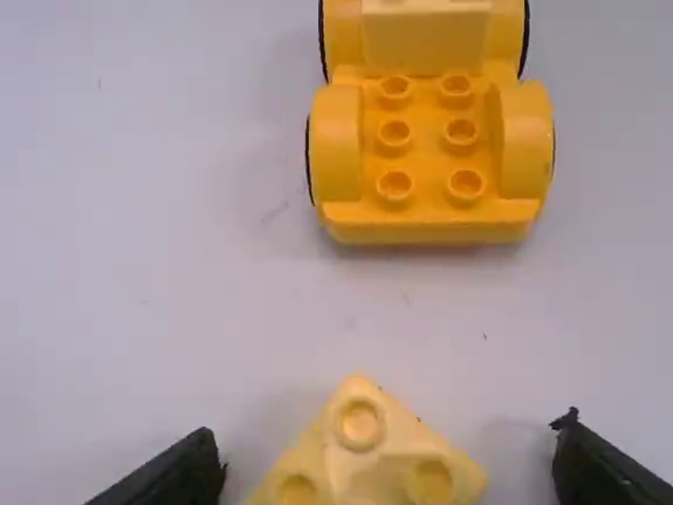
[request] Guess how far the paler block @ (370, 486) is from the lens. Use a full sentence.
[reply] From the lens, the paler block @ (370, 486) is about 0.08 metres away.
